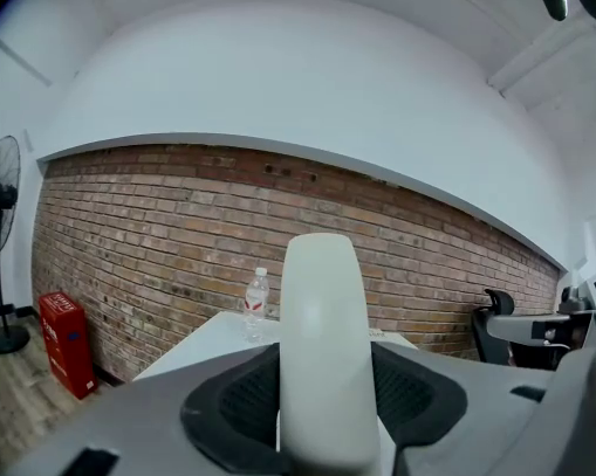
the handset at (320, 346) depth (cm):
7
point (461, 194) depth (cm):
61
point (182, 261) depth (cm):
72
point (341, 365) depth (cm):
6
